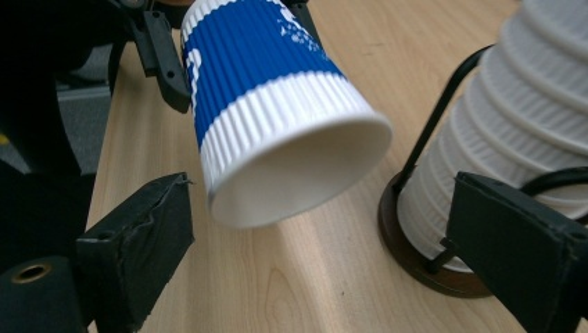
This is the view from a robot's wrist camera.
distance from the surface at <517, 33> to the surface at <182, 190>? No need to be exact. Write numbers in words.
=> One hundred thirty-two millimetres
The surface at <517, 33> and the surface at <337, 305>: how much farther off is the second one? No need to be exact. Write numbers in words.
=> Eighty-one millimetres
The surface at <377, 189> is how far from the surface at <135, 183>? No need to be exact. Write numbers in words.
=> Two hundred millimetres
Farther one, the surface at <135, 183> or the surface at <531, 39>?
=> The surface at <135, 183>
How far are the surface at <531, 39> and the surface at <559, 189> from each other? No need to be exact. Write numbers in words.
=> Fifty-nine millimetres
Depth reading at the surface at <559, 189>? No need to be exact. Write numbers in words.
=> One hundred eighteen millimetres
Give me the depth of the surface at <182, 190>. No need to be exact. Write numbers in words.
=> Eighty-one millimetres
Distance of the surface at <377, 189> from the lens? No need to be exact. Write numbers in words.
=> Two hundred fifty millimetres
